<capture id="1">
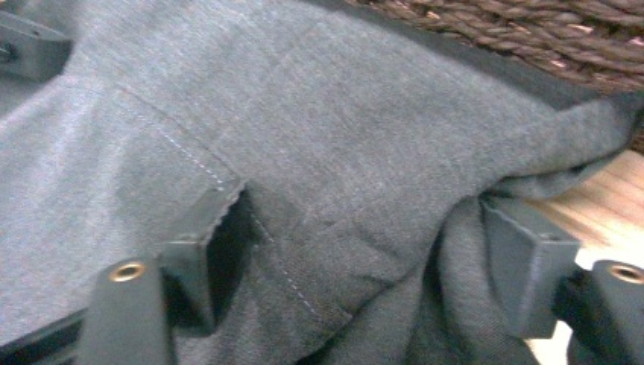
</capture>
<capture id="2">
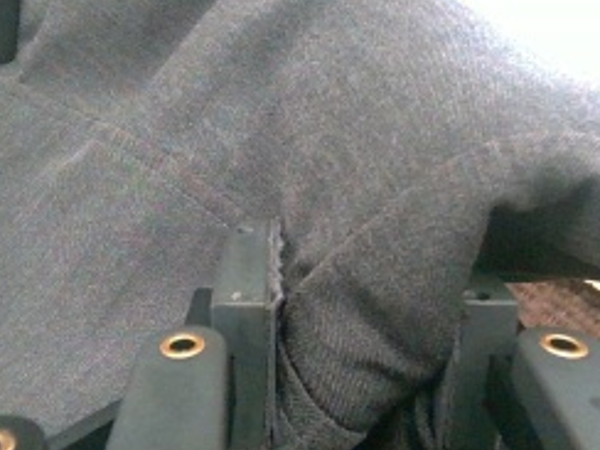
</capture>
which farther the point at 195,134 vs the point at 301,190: point at 195,134
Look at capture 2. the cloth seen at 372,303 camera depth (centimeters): 7.8
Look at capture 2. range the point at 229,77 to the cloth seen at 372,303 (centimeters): 6.4
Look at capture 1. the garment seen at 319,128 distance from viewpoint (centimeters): 9.9
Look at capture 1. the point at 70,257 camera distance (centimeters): 12.8
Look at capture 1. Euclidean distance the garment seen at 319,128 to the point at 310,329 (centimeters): 5.6
